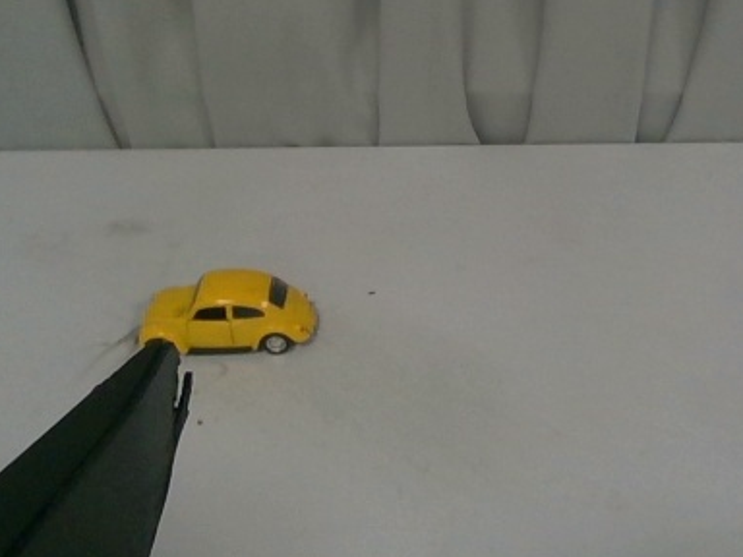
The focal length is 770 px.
Along where the gripper points, the separation between its tips and the car located at x=229, y=312 is 23.5 centimeters.
The TCP must translate sideways to align with the car located at x=229, y=312, by 9.6 centimeters to the left.
